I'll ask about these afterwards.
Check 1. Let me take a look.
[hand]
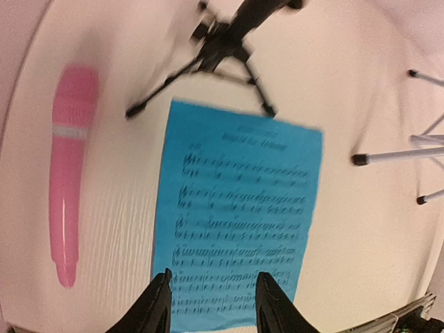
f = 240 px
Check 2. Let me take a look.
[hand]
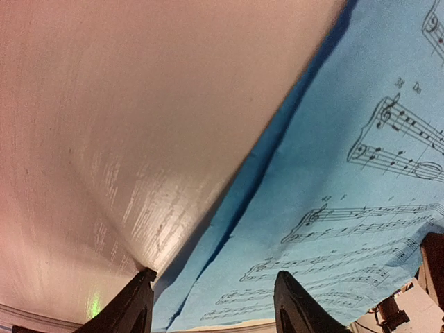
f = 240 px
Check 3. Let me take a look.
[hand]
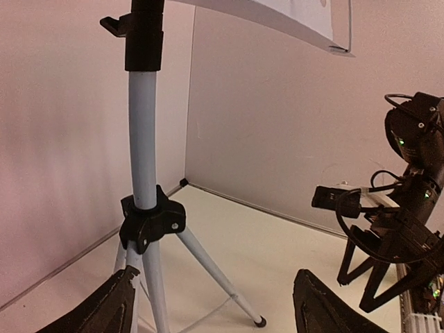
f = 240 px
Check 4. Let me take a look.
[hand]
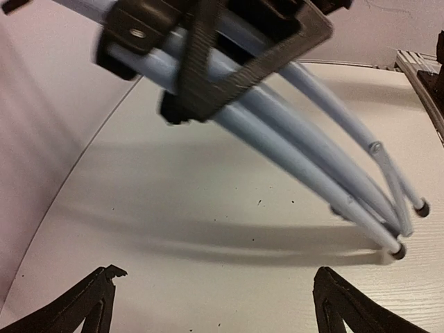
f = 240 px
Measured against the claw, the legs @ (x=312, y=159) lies right.
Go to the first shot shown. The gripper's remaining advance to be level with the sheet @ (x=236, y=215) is 0.161 m.
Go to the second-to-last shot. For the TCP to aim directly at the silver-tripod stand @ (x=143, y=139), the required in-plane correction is 0.050 m to the left and 0.033 m up.
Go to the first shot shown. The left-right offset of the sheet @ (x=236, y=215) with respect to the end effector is 0.025 m to the right.
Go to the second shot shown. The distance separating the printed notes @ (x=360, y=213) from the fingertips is 0.071 m.
